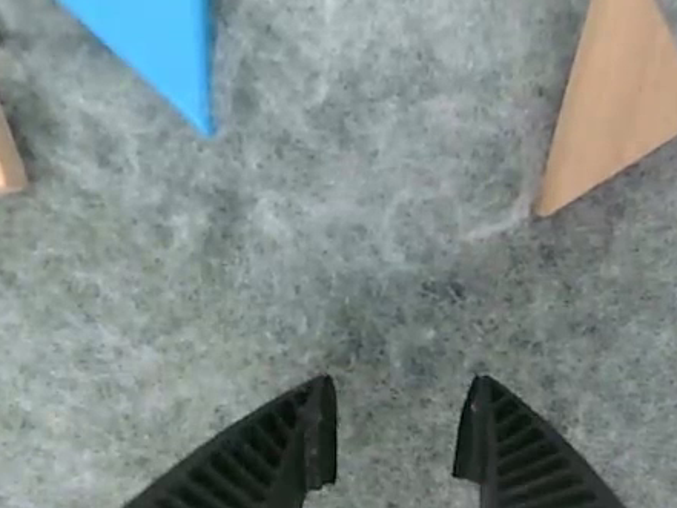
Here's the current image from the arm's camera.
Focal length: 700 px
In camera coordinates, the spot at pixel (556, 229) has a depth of 13.4 centimeters.
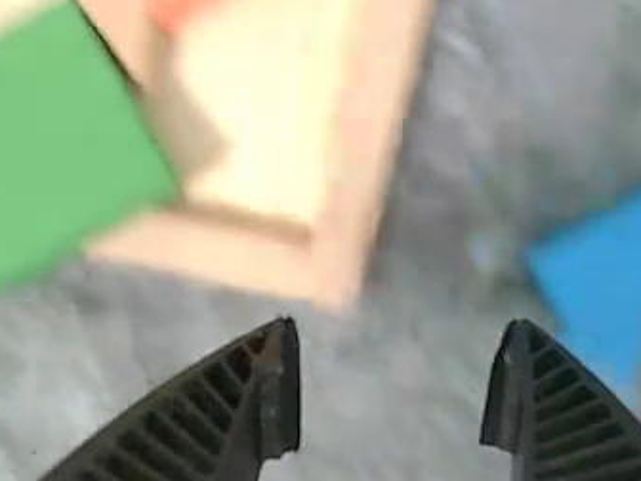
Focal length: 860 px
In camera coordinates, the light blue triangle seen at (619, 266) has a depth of 15.7 centimeters.
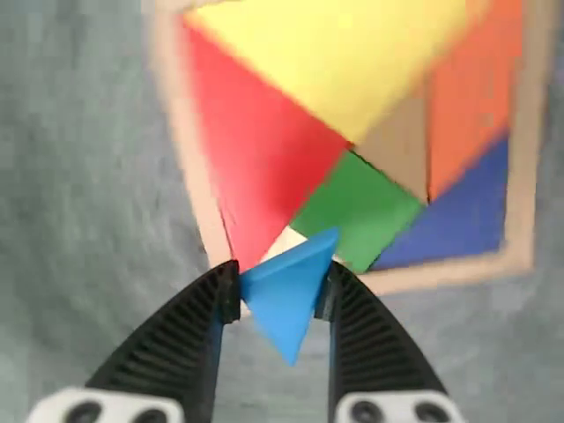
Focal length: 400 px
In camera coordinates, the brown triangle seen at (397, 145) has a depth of 14.7 centimeters.
